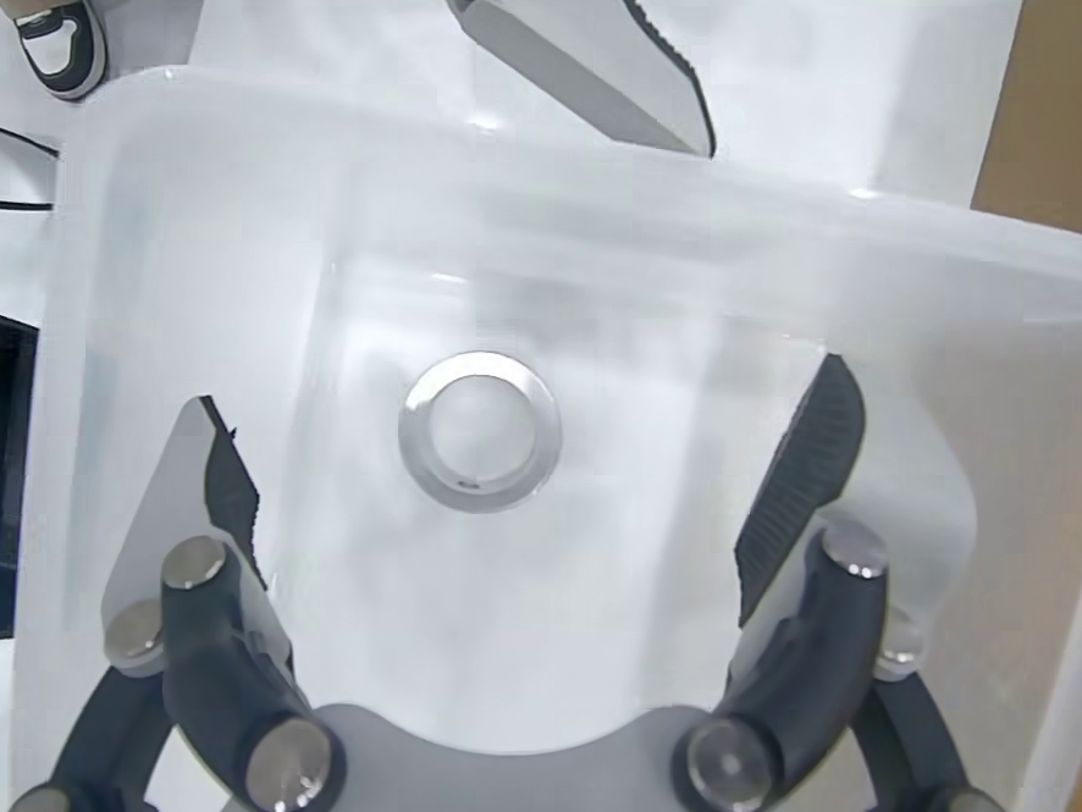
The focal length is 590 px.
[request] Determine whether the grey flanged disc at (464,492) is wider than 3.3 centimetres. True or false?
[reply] true
